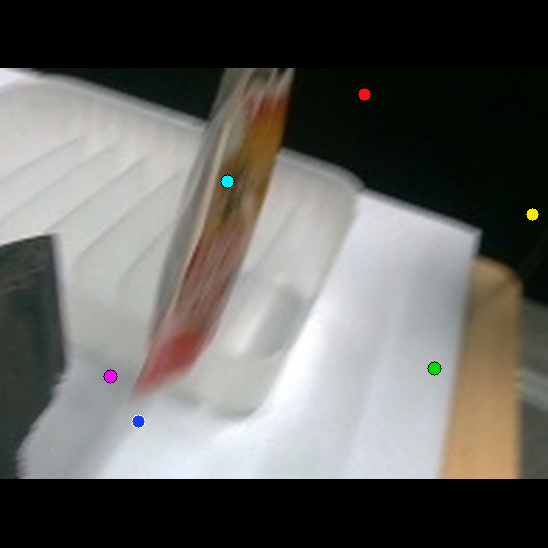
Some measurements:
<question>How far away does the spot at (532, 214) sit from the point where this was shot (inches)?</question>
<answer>Looks like 42.2 inches.</answer>
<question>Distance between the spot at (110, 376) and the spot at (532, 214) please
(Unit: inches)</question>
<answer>Best guess: 36.8 inches.</answer>
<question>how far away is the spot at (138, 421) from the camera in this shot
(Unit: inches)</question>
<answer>Estimated at 12.4 inches.</answer>
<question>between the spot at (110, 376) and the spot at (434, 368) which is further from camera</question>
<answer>I think the spot at (434, 368).</answer>
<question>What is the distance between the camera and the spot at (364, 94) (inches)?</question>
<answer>Estimated at 39.8 inches.</answer>
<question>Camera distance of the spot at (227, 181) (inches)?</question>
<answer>Roughly 6.5 inches from the viewpoint.</answer>
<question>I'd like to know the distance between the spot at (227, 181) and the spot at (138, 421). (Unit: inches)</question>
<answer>Straight line: 7.4 inches.</answer>
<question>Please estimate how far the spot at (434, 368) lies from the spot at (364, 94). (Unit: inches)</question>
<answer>Approximately 28.2 inches.</answer>
